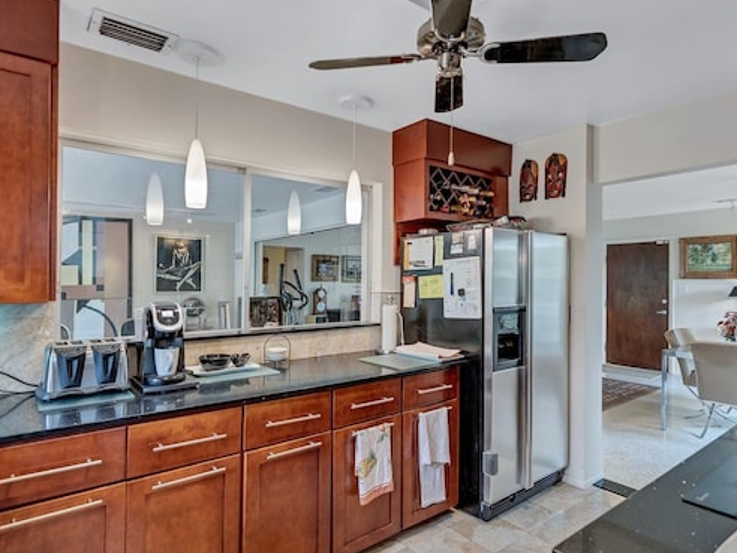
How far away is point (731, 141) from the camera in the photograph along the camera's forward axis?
8.47ft

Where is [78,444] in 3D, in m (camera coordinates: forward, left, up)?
(1.54, 0.95, -0.55)

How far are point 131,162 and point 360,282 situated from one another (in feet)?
5.10

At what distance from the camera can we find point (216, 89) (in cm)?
255

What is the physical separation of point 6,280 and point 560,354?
9.74ft

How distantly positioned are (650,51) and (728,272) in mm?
5075

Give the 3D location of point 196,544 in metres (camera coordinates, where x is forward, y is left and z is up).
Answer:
(1.76, 0.65, -1.02)

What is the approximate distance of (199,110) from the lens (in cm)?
251

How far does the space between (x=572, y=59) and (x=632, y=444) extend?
3440 millimetres

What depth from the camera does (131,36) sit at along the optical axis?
2.05 m

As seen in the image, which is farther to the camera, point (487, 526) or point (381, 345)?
point (381, 345)

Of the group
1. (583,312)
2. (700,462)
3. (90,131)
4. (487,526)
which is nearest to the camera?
(700,462)

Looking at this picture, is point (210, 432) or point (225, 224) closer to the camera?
point (210, 432)

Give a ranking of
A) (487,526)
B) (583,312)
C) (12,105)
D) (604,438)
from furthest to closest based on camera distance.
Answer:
(604,438) → (583,312) → (487,526) → (12,105)

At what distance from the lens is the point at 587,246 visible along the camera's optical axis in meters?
3.10

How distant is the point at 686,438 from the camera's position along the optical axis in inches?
157

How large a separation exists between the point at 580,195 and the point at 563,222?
0.67ft

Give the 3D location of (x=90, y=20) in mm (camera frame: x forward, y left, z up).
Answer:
(1949, 1128, 1038)

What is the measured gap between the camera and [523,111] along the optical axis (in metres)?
2.89

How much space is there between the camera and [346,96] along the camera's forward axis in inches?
105

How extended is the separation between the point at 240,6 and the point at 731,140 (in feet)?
8.60

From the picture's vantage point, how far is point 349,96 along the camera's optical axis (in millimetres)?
2666
